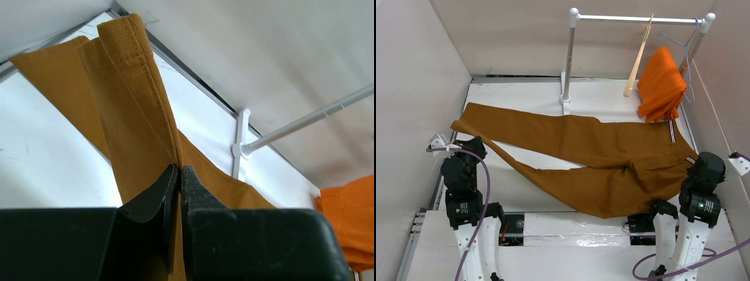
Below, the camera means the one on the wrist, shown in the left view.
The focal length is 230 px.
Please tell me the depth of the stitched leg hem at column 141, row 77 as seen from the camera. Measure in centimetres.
14.1
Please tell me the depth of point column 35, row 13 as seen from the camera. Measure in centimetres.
40.1
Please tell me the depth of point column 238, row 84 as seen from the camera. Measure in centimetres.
73.0
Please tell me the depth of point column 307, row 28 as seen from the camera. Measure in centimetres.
56.7
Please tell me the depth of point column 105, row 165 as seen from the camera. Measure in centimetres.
41.3
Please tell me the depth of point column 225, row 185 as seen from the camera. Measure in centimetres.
57.0
